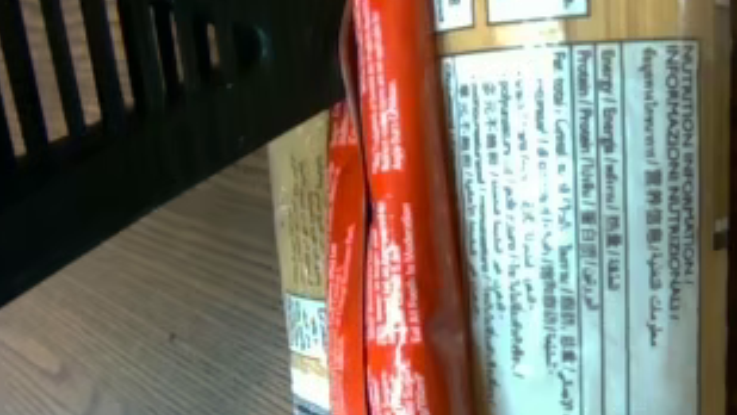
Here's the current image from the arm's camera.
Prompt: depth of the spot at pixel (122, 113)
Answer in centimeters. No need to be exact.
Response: 10 cm

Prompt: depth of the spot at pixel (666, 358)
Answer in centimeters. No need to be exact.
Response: 9 cm

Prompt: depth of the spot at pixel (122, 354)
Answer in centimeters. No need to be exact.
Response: 29 cm

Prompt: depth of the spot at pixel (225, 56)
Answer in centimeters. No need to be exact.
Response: 10 cm

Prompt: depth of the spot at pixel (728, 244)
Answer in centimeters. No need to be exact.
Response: 10 cm

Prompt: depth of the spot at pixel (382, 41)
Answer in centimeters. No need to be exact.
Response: 9 cm

